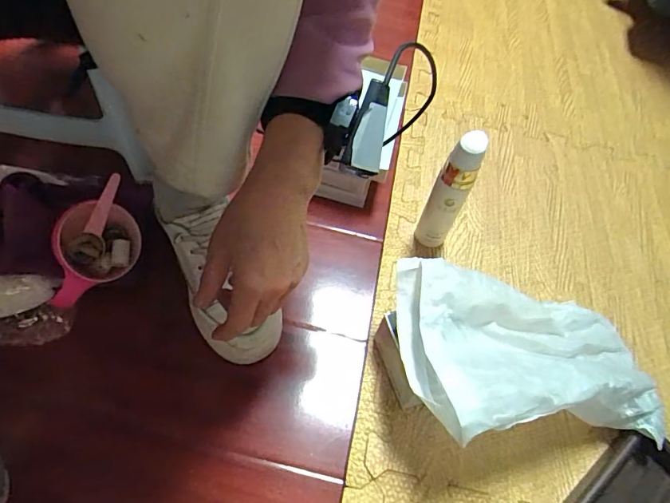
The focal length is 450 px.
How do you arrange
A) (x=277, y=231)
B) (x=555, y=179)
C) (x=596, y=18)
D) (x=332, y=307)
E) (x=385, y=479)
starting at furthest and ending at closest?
(x=596, y=18) → (x=555, y=179) → (x=332, y=307) → (x=385, y=479) → (x=277, y=231)

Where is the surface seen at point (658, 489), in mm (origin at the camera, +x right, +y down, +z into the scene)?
(327, 240, 459)

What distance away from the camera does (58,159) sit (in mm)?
686

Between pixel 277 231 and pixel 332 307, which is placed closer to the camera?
pixel 277 231

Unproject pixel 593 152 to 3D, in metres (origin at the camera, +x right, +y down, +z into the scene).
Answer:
(0.404, -0.154, 0.709)

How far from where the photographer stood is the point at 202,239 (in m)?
0.468

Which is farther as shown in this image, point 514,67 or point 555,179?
point 514,67

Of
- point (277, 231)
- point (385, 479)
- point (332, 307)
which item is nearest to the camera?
point (277, 231)

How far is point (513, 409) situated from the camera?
1.229ft

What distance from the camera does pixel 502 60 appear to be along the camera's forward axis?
32.55 inches

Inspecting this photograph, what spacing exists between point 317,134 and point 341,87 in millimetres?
39

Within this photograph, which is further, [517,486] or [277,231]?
[517,486]

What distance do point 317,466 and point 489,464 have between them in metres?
0.173

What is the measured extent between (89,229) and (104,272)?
49 mm

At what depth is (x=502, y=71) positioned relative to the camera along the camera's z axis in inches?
32.03

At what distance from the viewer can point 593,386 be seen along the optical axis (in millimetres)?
398

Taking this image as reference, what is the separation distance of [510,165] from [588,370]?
36.3 centimetres

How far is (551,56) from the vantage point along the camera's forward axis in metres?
0.832

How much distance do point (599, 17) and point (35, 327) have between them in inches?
43.96

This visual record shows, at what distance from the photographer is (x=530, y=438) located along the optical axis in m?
0.468

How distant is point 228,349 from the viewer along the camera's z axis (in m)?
0.476

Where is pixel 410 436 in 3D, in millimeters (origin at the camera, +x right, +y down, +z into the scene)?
(76, 186, 457)

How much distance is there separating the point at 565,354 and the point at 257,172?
0.358 meters
